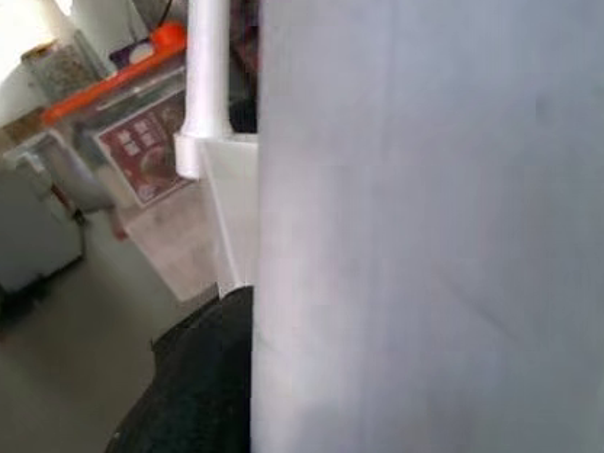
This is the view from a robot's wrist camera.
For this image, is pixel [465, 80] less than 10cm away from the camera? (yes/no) Yes
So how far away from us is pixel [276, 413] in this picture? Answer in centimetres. 6.0cm
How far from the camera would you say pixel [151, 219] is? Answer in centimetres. 129.5cm
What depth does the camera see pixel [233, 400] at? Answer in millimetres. 65mm
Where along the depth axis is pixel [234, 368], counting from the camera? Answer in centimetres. 6.9cm
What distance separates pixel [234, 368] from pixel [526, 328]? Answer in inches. 1.3in
